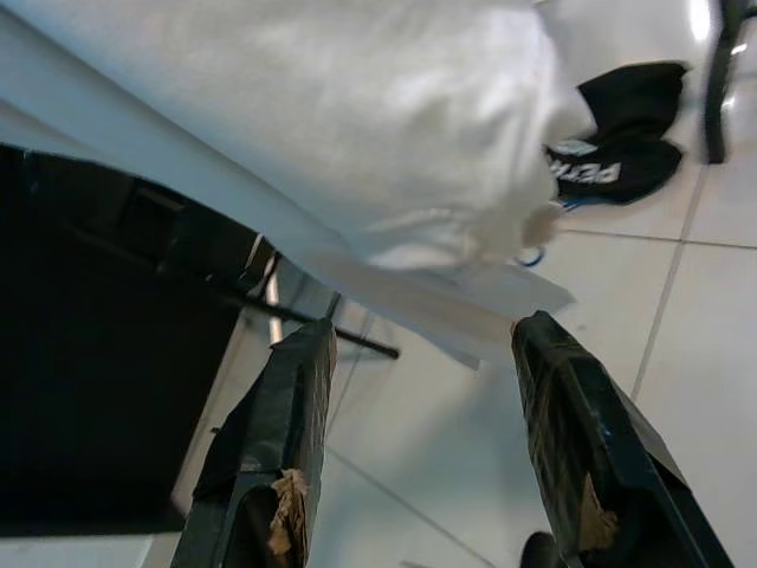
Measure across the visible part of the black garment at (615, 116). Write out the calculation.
Physical span ≈ 23.2 cm
Edge pixels: (611, 201), (618, 69)
Span in pixels = √((618 − 611)² + (201 − 69)²) = 132 px
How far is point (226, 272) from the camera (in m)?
0.814
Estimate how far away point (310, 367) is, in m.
0.081
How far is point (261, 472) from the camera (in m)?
0.063
